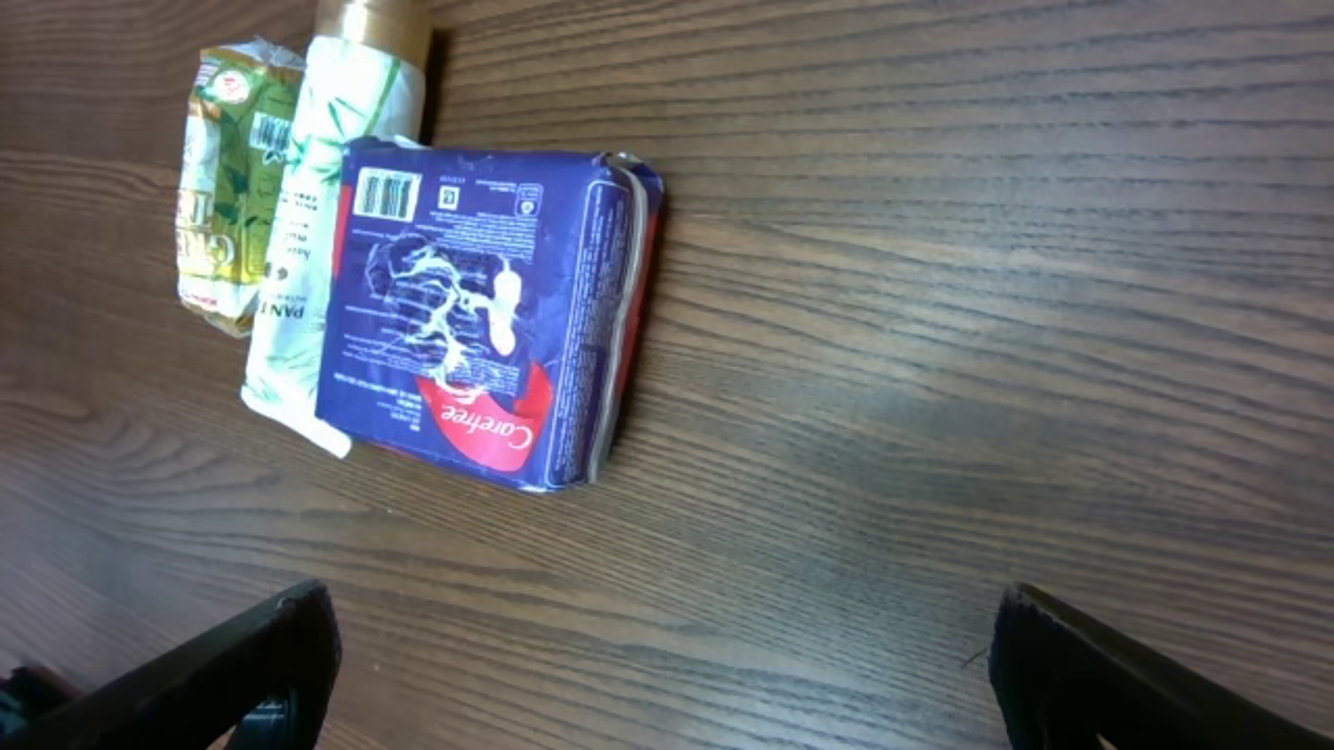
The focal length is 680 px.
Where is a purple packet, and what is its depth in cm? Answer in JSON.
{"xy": [492, 240], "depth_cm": 24.1}
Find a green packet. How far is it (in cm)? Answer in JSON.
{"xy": [246, 82], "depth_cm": 30.5}
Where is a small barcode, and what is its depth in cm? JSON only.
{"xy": [386, 188], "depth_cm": 25.9}
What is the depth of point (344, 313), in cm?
26.9
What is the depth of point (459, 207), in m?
0.247
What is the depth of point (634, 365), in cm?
28.5
